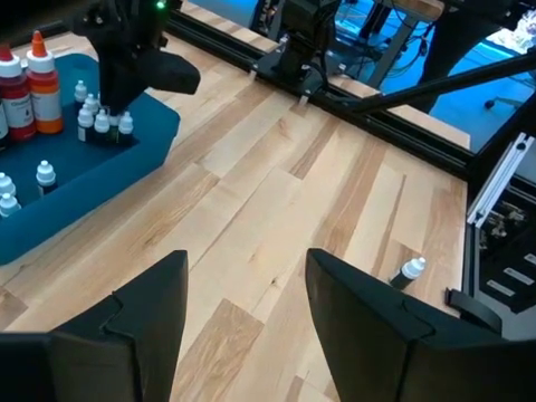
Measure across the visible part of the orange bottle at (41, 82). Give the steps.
Physical size ≈ 3.2 cm
Opposite edges: (29, 85), (59, 80)
Apparent size = √((59 − 29)² + (85 − 80)²) = 30 px
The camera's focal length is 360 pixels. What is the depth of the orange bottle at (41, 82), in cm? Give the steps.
Distance from the camera = focal length × physical size / apparent size = 360 × 3.2 / 30 = 38.4 cm
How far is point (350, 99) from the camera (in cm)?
66.4
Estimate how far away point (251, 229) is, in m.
0.427
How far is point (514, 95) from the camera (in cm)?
301.8
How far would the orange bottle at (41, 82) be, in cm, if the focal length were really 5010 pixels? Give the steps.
Distance from the camera = focal length × physical size / apparent size = 5010 × 3.2 / 30 = 534.4 cm
